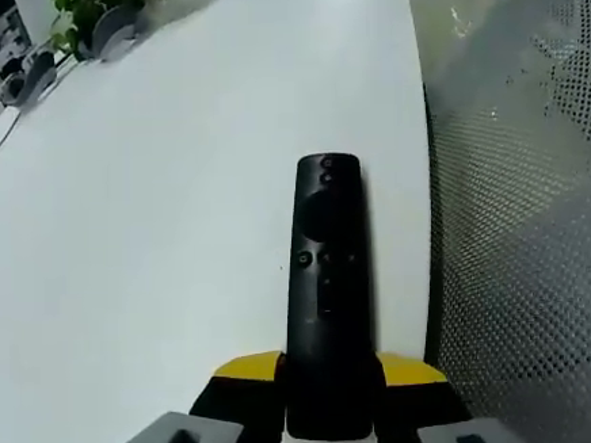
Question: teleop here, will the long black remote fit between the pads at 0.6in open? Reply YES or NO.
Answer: NO.

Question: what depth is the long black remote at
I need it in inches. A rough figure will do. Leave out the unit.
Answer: 4

